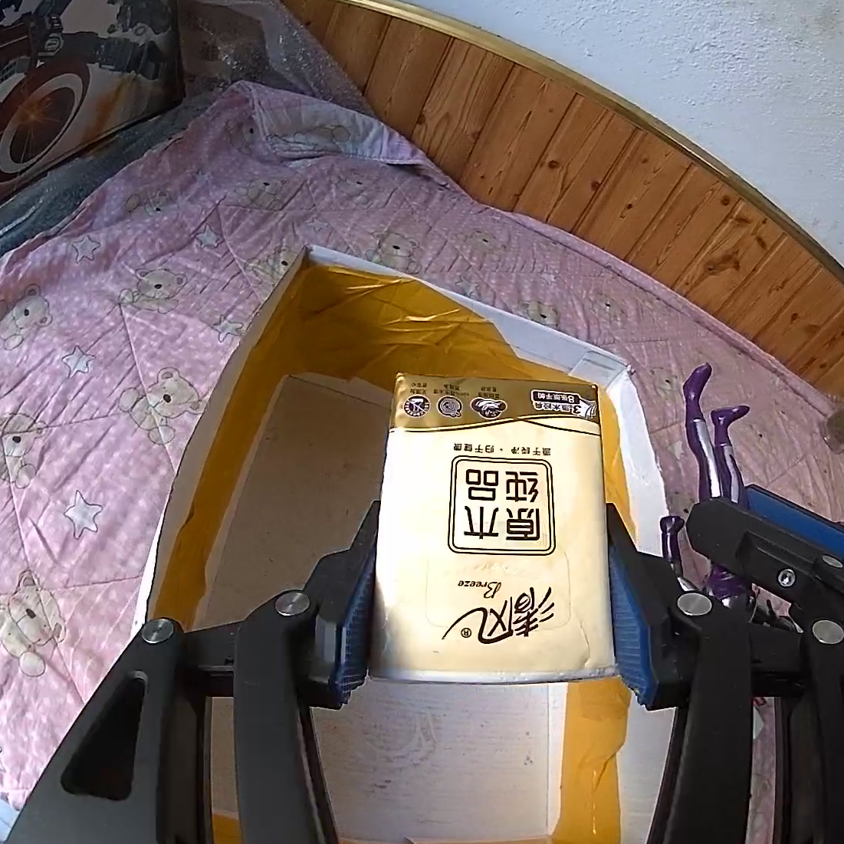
**Question:** Let me know whether the cream-and-gold tissue pack exceeds 22 millimetres in width.
**Answer:** yes

**Question:** How far does the cream-and-gold tissue pack lie from the point of view of this shot?
**Answer:** about 91 millimetres

